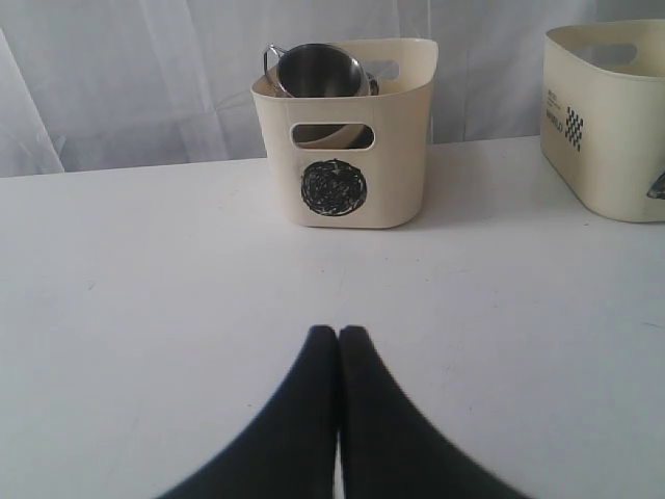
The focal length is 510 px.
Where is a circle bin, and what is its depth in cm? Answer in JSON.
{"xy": [368, 187], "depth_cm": 49.2}
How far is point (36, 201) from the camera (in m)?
0.671
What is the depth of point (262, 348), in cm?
38.8
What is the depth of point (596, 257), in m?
0.453
